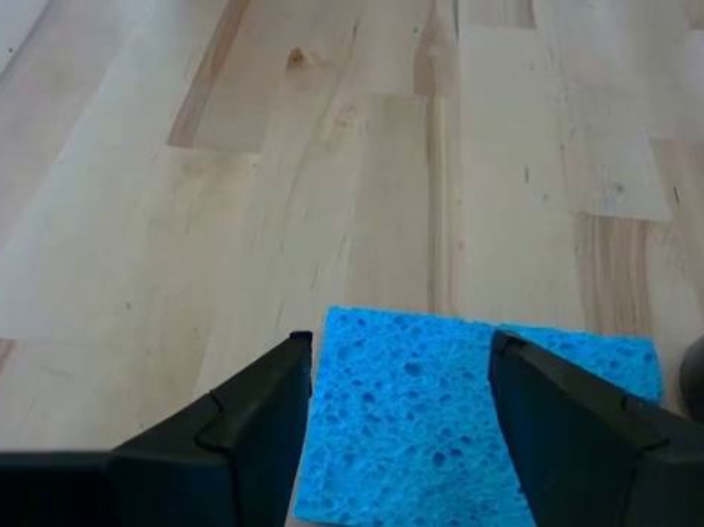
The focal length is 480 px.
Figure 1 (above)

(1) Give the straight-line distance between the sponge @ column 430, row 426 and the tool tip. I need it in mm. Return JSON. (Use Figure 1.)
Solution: {"value_mm": 39}
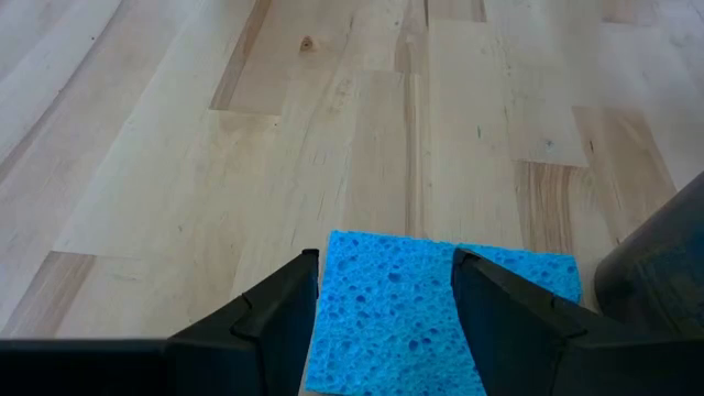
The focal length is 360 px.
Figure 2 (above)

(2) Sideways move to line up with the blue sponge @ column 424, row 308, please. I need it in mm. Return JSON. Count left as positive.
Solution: {"left_mm": -17}
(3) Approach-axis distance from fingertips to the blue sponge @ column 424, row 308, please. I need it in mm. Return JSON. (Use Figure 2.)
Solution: {"value_mm": 20}
